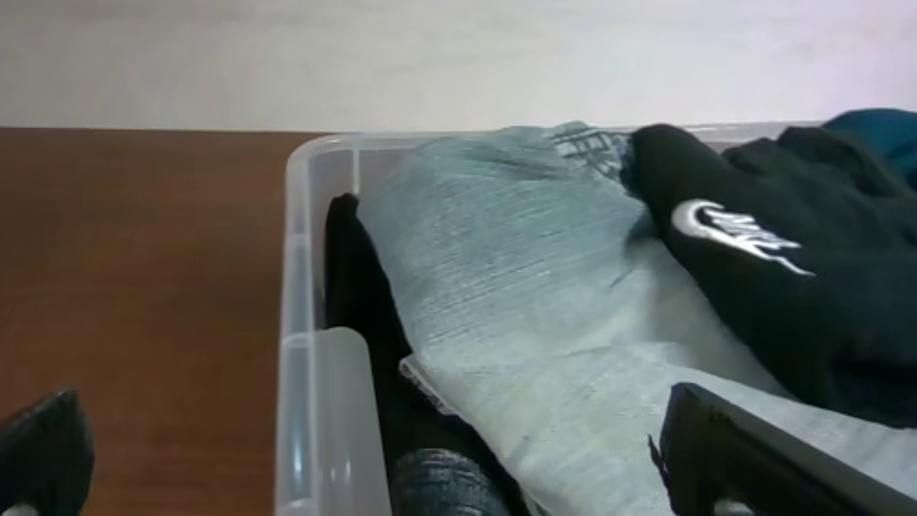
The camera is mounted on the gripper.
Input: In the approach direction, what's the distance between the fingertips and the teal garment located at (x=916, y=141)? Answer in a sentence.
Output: Depth-wise, along the approach, the teal garment located at (x=916, y=141) lies in front of the fingers by 19.2 cm.
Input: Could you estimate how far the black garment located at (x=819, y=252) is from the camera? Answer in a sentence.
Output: By my estimate, the black garment located at (x=819, y=252) is 17.5 cm from the camera.
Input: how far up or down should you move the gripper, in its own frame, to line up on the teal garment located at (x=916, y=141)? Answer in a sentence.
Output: The TCP, moving up or down in gripper coordinates to center on the teal garment located at (x=916, y=141), needs to go 2.1 cm down.
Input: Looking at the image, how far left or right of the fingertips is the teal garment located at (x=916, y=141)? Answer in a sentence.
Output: The left-right offset of the teal garment located at (x=916, y=141) with respect to the end effector is 25.2 cm right.
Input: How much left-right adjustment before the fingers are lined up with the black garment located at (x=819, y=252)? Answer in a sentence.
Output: Seen from the wrist camera, the black garment located at (x=819, y=252) is offset from the fingertips by 13.1 cm right.
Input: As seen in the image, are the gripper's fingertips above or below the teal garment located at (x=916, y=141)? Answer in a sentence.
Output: In the image, the gripper's fingertips are below the teal garment located at (x=916, y=141).
